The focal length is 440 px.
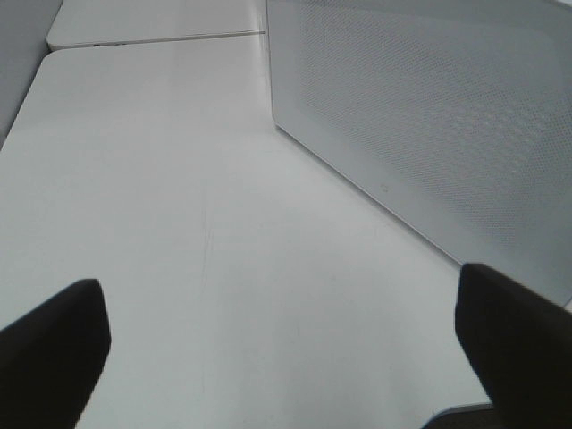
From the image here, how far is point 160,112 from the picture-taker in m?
0.573

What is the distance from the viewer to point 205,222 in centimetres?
45.6

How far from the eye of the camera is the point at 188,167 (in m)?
0.507

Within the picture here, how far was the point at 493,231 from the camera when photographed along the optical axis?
13.44 inches

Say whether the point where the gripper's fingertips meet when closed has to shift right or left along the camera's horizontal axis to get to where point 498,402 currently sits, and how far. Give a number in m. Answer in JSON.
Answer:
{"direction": "right", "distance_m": 0.050}

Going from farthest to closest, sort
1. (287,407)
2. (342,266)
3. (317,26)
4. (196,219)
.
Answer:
1. (196,219)
2. (342,266)
3. (317,26)
4. (287,407)

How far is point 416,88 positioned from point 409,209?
12.9cm

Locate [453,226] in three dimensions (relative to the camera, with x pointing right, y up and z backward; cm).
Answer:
(14.4, -2.7, -37.8)

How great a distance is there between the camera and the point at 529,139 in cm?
27.6

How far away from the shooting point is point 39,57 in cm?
66.6

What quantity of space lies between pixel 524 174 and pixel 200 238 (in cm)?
29.0

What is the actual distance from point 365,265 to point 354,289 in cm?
2.7

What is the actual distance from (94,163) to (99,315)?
1.454 feet

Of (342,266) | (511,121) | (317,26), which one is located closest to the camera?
(511,121)

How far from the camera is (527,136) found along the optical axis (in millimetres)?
276

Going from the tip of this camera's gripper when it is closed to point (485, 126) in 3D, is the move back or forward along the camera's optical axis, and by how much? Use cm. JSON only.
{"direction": "forward", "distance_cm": 17.5}

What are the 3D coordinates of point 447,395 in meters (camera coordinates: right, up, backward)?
(0.124, -0.153, -0.340)

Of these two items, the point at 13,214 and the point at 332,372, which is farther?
the point at 13,214

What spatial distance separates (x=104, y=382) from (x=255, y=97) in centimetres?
37.4

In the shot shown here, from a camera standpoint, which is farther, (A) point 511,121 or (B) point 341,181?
(B) point 341,181

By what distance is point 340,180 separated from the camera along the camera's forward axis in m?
0.484

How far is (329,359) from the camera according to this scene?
36.0 cm

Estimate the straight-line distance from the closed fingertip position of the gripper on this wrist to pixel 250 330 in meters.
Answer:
0.273

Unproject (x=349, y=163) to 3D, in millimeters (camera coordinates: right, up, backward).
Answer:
(67, 33, -451)

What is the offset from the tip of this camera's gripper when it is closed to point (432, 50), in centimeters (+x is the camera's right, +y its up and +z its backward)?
(9.9, 12.9, -17.7)

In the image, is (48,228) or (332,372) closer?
(332,372)

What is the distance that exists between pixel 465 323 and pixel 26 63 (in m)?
0.688
